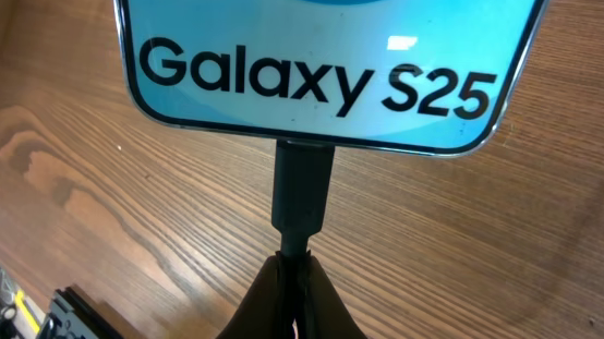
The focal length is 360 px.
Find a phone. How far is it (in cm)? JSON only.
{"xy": [351, 46], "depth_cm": 5.8}
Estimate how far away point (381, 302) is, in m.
0.294
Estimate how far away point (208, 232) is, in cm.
38.3
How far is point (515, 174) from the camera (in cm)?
26.4
